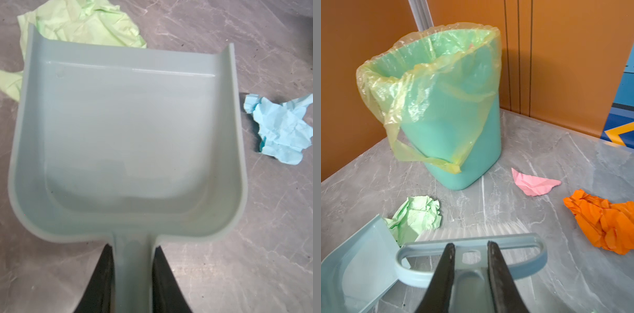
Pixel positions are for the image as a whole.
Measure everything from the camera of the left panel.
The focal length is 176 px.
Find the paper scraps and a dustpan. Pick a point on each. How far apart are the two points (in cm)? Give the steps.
Paper scraps: pixel (278, 127), depth ≈ 18.2 cm
Dustpan: pixel (126, 130), depth ≈ 11.3 cm
Gap across the image ≈ 15.7 cm
Depth gap = 18.2 - 11.3 = 6.9 cm
Straight-line distance = √(gap across the image² + depth gap²) = √(15.7² + 6.9²) = 17.1 cm
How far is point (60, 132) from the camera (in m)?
0.109
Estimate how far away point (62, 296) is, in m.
0.147
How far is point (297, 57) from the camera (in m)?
0.217
